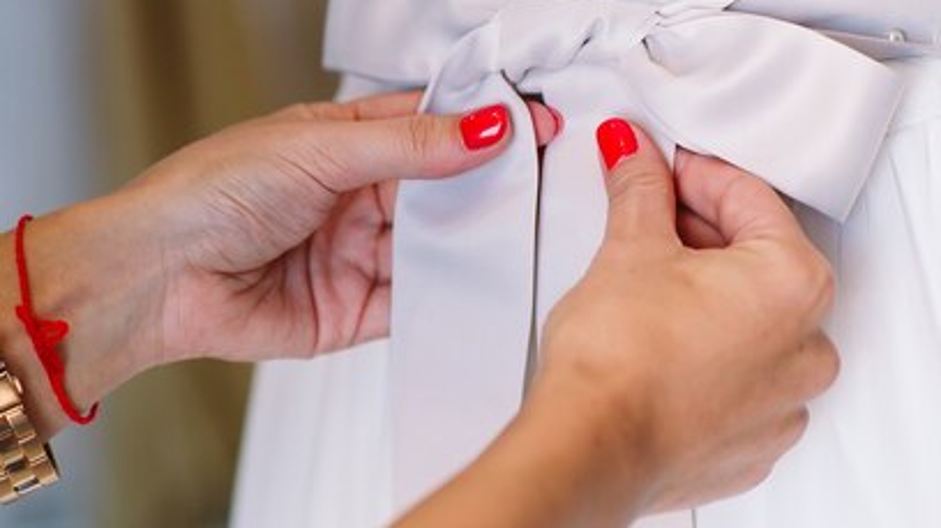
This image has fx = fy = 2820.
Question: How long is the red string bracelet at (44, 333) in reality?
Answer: About 63 mm.

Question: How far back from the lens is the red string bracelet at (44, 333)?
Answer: About 860 mm.

